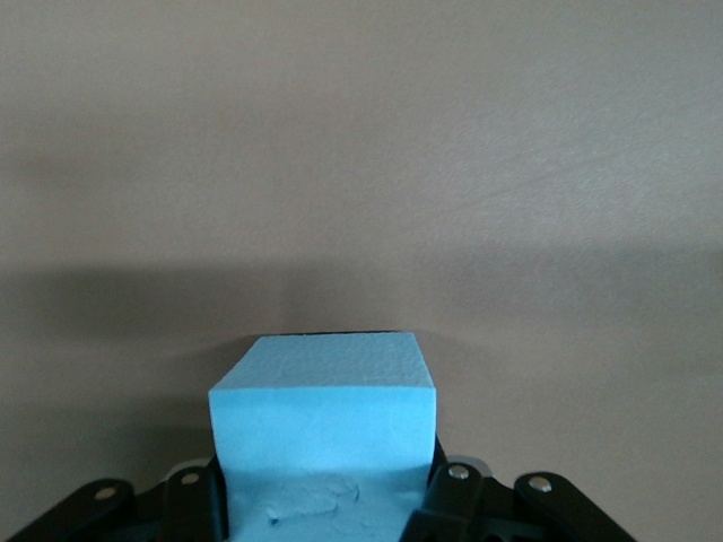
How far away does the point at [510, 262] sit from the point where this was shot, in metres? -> 0.179
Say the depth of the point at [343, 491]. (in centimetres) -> 11.4
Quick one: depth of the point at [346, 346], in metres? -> 0.152
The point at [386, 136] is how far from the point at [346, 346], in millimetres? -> 85
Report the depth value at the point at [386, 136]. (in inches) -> 6.9
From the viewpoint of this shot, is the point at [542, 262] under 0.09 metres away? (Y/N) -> N
